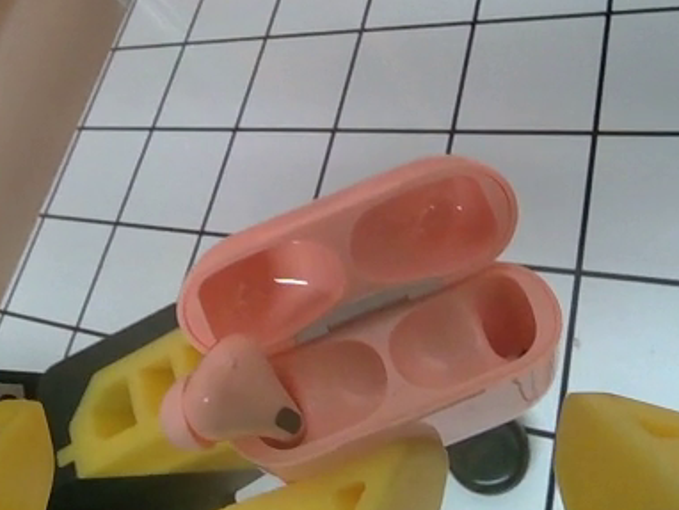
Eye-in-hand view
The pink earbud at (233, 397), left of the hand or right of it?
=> left
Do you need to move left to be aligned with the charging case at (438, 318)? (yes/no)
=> no
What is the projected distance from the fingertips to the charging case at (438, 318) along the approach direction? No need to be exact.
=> 0.03 meters
